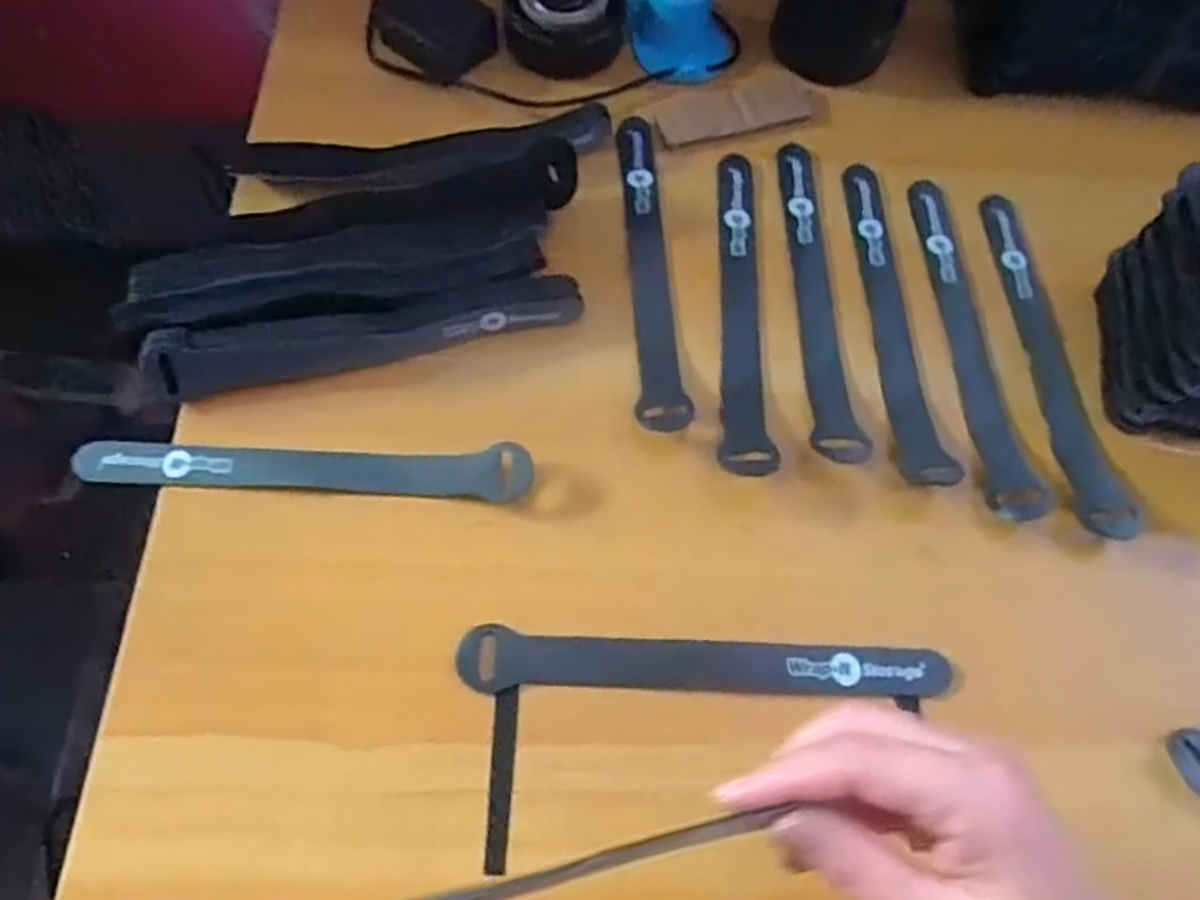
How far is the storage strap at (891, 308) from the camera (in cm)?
41.7
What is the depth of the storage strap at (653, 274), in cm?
44.0
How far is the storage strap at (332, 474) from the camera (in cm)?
37.4
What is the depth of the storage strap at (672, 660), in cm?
34.3
